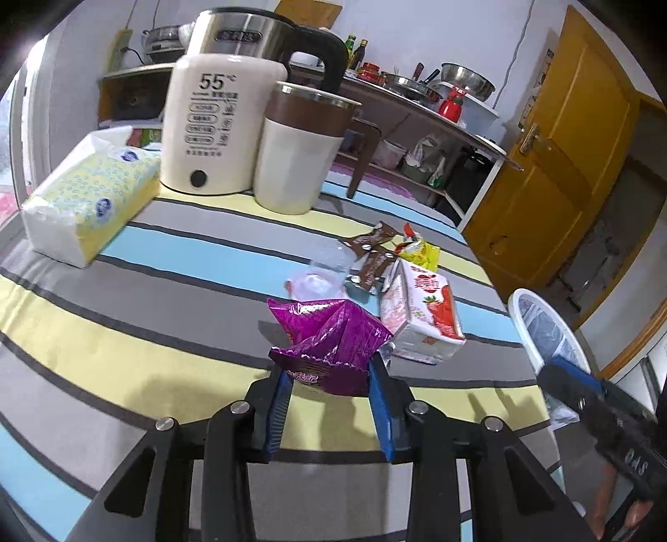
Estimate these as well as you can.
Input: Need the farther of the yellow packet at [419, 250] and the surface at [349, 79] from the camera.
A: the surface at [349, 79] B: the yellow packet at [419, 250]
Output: A
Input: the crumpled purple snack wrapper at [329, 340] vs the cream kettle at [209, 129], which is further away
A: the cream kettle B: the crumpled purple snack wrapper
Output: A
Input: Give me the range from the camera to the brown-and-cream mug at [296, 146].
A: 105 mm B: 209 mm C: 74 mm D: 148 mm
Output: B
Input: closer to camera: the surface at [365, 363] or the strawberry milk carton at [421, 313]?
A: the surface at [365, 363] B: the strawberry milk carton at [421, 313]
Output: A
